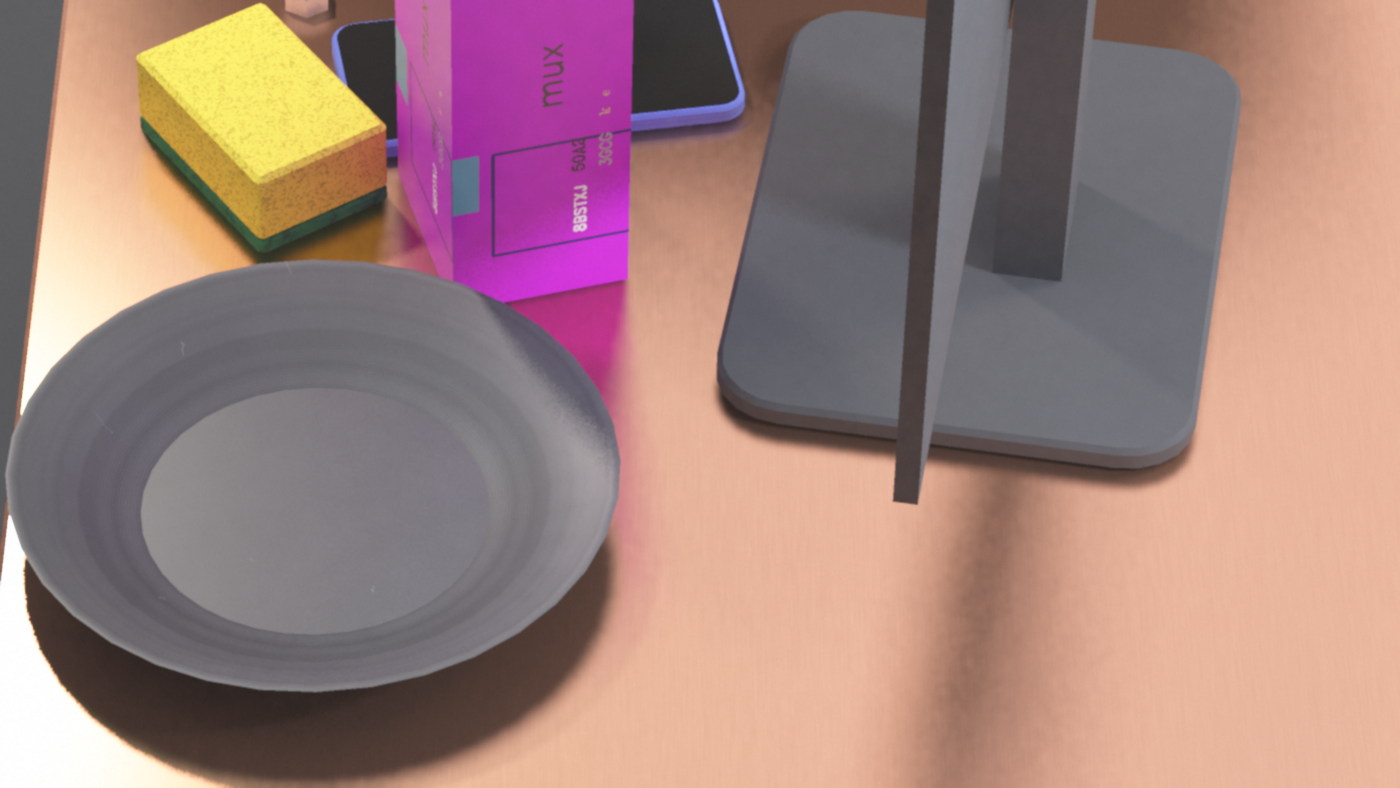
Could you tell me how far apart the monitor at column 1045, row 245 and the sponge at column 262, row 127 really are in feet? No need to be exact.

1

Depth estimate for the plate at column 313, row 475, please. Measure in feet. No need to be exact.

6

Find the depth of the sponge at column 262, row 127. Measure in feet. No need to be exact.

7

